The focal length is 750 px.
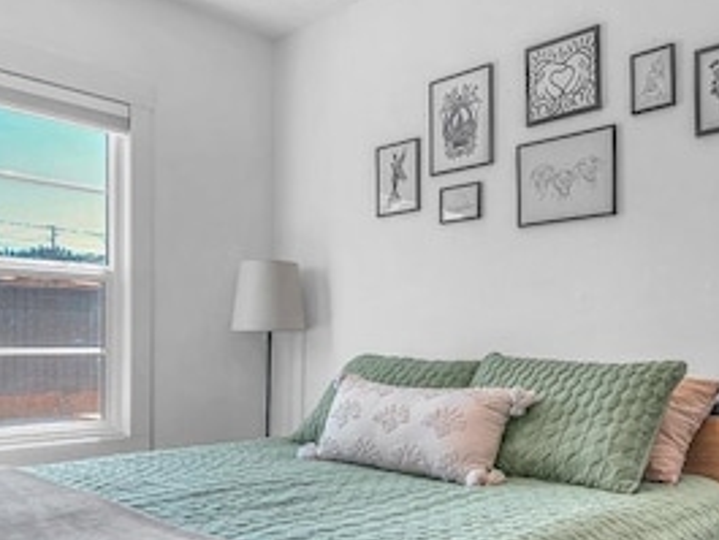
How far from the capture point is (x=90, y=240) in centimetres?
314

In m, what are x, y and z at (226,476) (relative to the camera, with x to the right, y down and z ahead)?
(-0.36, 0.57, 2.01)

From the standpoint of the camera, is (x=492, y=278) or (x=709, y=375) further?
(x=492, y=278)

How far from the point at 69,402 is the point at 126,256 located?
634 millimetres

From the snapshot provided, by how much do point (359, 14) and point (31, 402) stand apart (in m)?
2.11

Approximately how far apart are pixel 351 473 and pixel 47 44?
203cm

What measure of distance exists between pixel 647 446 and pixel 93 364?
2.21 m

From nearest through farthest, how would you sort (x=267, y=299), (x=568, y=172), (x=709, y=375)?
(x=709, y=375) < (x=568, y=172) < (x=267, y=299)

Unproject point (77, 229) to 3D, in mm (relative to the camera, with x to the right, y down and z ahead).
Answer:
(-1123, -146, 3099)

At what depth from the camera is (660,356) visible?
88.7 inches

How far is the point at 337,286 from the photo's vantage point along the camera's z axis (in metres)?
3.37

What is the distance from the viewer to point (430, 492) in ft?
5.88

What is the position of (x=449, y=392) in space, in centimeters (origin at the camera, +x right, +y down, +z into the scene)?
(27, 37, 218)

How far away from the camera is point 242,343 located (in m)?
3.53

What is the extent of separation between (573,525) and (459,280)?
1.53 meters

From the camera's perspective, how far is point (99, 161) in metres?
3.19

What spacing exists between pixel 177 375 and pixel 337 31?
1689 mm

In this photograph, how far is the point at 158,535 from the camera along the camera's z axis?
4.47ft

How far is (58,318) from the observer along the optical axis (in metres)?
3.02

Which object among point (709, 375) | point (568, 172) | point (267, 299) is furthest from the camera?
point (267, 299)

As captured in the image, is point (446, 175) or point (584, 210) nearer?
point (584, 210)

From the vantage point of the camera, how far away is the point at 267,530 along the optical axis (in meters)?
1.42
